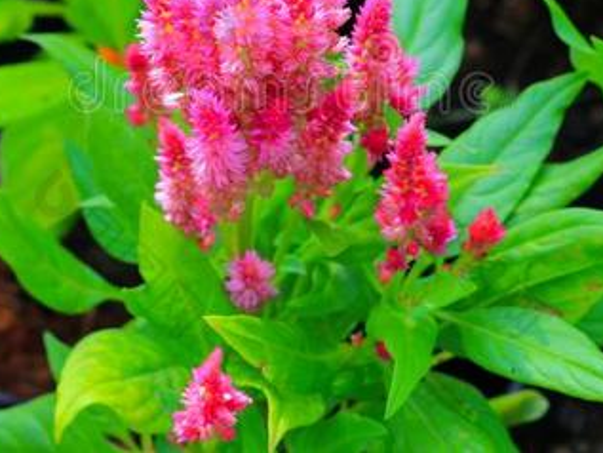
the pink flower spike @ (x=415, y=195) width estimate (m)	0.020
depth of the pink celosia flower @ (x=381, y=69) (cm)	63.5
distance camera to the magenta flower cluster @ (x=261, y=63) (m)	0.606
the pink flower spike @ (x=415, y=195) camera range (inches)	25.0
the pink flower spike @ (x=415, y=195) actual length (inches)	1.5
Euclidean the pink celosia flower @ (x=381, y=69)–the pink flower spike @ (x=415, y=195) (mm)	38
